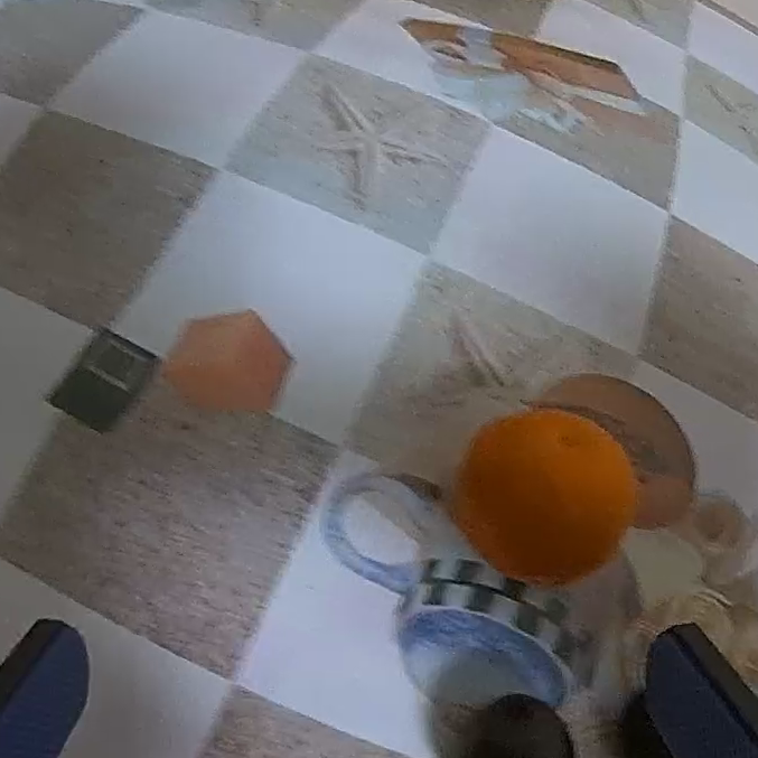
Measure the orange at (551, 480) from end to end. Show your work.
Real span ≈ 3.7 cm
Edge pixels: (503, 571), (585, 419)
Span in the image = √((585 - 503)² + (571 - 419)²) = 173 px
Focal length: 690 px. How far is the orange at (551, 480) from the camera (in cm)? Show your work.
Depth = focal length · real span / span in the image = 690 · 3.7 / 173 = 14.8 cm
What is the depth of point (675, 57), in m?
0.255
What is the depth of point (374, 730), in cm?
14.4
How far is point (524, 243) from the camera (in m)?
0.196
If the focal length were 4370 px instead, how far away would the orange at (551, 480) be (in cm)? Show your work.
Depth = focal length · real span / span in the image = 4370 · 3.7 / 173 = 93.5 cm
